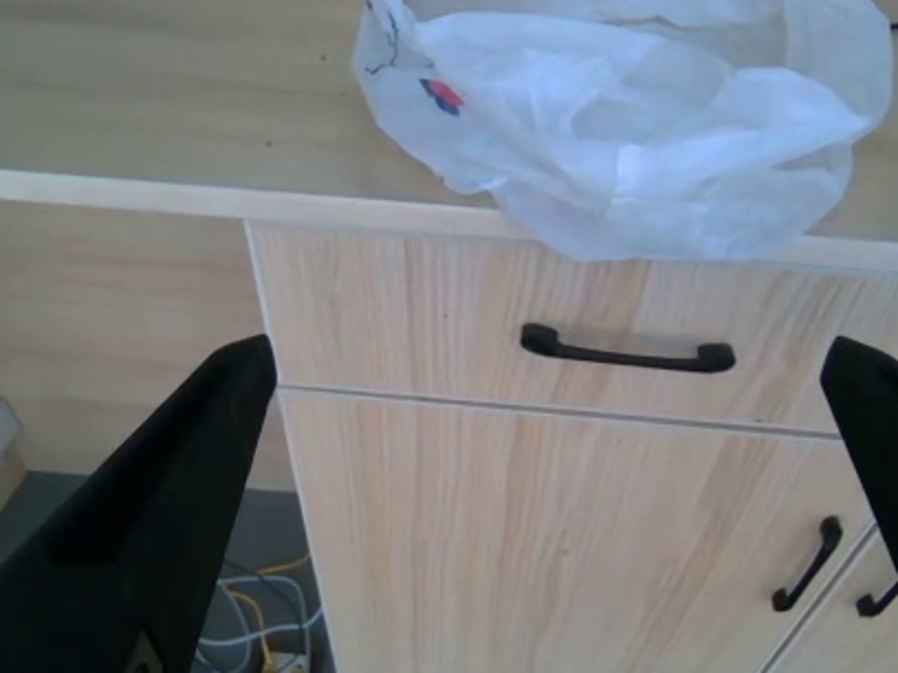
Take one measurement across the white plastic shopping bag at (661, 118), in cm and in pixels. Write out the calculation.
Actual span ≈ 23.7 cm
Edges: (377, 118), (879, 118)
Span in pixels = 879 − 377 = 502 px
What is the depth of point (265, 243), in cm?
39.9
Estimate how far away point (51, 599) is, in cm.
7.5
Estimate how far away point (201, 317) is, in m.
1.020
